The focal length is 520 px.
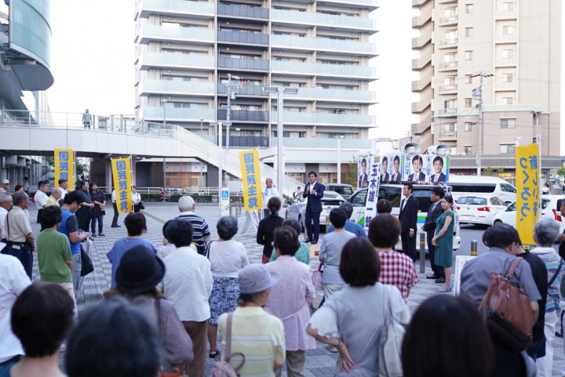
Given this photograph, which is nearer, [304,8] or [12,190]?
[12,190]

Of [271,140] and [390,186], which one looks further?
[271,140]

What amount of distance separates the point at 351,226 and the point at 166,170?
4370 centimetres

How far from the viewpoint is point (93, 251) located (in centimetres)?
1401

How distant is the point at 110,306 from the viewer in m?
1.72

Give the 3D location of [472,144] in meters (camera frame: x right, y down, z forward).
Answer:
(19.84, -4.60, 54.62)

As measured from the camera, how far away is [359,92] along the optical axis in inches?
2126

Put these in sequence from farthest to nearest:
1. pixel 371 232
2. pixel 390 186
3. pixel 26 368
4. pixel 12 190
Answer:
pixel 12 190, pixel 390 186, pixel 371 232, pixel 26 368

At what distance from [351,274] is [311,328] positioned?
0.40m

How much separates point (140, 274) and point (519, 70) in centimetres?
5972

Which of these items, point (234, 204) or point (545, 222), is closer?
point (545, 222)

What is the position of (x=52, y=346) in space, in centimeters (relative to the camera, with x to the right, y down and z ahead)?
(-101, 69, 229)

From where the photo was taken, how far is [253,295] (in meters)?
3.31

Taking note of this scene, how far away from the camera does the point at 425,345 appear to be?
182 centimetres

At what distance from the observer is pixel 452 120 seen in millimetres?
56188

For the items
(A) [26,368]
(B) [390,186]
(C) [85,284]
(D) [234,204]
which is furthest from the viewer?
(D) [234,204]

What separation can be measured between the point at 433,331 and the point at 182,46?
5127 centimetres

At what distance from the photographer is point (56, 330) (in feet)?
7.46

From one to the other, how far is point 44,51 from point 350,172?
95.7 ft

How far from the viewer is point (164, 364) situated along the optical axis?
316 centimetres

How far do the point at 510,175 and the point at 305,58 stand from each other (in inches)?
936

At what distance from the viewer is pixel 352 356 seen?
122 inches

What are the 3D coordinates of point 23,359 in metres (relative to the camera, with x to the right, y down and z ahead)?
(-1.14, 0.75, 2.30)
